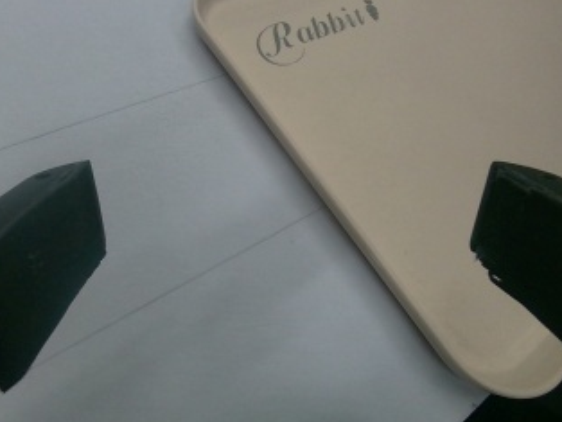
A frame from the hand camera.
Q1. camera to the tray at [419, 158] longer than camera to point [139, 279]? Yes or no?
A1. yes

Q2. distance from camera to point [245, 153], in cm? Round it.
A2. That's 19 cm.

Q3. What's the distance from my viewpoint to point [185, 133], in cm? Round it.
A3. Somewhere near 19 cm.

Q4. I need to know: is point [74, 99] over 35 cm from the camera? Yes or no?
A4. no

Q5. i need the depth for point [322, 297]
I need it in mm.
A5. Close to 171 mm.

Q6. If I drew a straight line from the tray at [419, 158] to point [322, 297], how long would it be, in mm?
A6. Looks like 99 mm.

